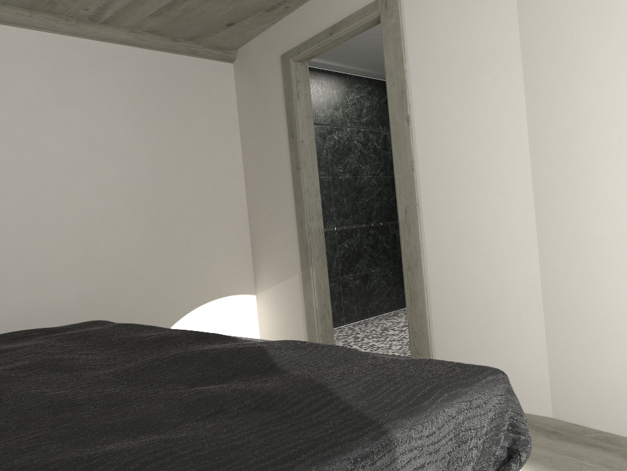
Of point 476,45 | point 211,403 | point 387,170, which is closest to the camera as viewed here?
point 211,403

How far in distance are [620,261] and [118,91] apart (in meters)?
3.93

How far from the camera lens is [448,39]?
3134 millimetres

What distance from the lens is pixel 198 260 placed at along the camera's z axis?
5.11 metres

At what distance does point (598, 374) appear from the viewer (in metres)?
2.58

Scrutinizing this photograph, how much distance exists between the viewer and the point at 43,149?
14.3 feet

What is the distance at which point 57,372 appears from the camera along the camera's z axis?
5.61ft

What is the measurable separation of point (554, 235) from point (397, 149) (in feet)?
3.84

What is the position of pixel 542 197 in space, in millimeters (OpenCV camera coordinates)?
(1172, -196, 2770)

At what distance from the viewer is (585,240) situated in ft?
8.46

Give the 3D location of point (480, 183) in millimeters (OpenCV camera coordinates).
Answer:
(926, -289, 3053)

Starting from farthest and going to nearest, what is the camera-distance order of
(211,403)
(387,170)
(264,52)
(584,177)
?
(387,170) → (264,52) → (584,177) → (211,403)

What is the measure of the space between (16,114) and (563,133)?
366 centimetres

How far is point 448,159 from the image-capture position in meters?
3.20

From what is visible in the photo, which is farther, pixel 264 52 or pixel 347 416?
pixel 264 52

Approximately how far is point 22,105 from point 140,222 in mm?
1146

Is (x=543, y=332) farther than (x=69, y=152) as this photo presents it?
No

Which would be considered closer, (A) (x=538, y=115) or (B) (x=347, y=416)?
(B) (x=347, y=416)

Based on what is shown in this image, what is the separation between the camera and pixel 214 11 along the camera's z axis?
14.4ft

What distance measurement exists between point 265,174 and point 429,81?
216cm

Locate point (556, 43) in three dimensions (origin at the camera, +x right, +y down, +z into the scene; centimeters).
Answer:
(118, -94, 262)

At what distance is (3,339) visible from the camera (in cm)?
251

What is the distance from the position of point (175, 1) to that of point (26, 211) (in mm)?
1796
